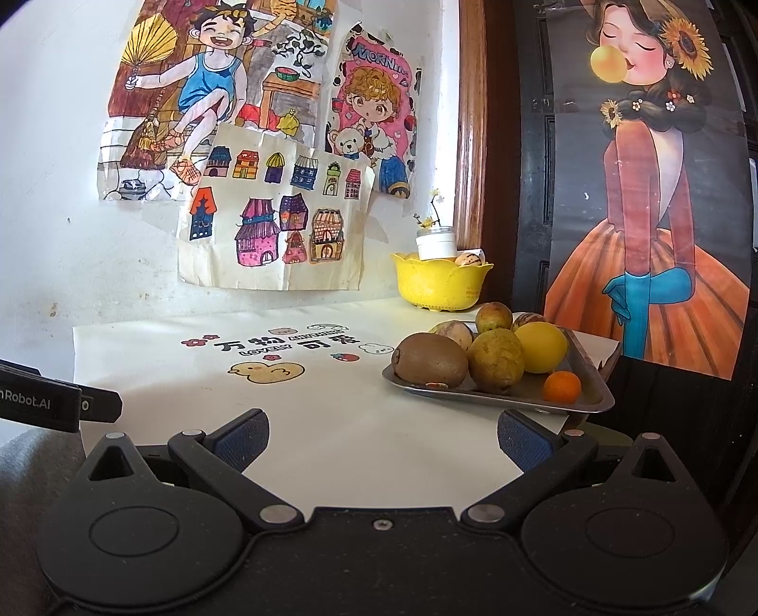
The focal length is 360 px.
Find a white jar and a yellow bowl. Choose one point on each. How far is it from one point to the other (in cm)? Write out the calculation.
White jar: pixel (435, 242), depth: about 66.9 cm
Yellow bowl: pixel (438, 285), depth: about 64.6 cm
Offset across the image: about 8.6 cm
Depth offset = 66.9 - 64.6 = 2.3 cm
Distance = sqrt(offset across the image^2 + depth offset^2) = sqrt(8.6^2 + 2.3^2) = 8.9 cm
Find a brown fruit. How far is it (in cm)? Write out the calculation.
Pixel: (425, 358)
Opposite edges: (392, 356), (467, 362)
Span in pixels = sqrt((467 - 392)^2 + (362 - 356)^2) = 75 px
Real span: about 6.1 cm
Depth = focal length * real span / span in pixels = 360 * 6.1 / 75 = 29.3 cm
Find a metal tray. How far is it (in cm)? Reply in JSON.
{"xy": [593, 394], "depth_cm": 26.4}
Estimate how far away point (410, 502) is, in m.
0.157
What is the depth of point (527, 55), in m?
0.768
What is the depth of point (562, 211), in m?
0.816
